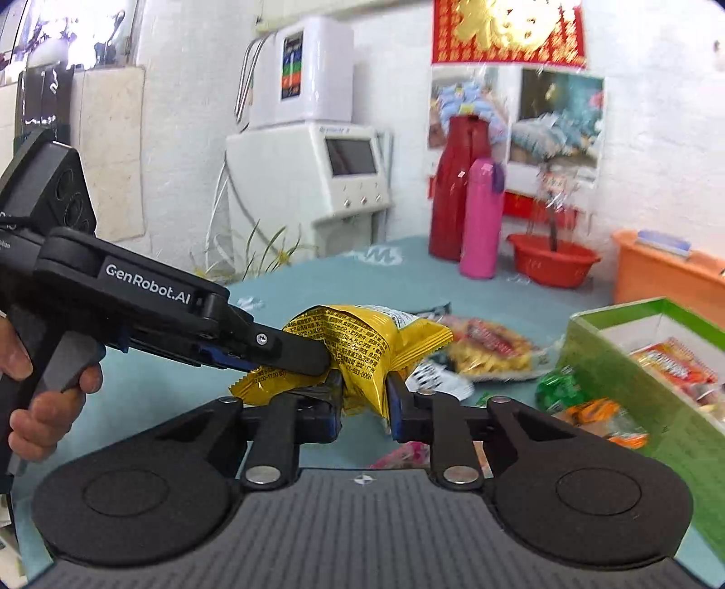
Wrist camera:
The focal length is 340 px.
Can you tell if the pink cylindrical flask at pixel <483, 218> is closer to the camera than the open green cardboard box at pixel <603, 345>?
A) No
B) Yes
A)
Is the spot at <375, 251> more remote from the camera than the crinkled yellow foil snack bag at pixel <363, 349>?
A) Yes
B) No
A)
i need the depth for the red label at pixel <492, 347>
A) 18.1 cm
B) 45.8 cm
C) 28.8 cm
C)
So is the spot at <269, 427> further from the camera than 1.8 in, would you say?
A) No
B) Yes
B)
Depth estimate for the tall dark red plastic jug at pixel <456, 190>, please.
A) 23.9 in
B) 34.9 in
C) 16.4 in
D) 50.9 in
A)
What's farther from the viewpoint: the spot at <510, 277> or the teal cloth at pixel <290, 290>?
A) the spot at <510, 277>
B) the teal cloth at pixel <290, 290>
A)
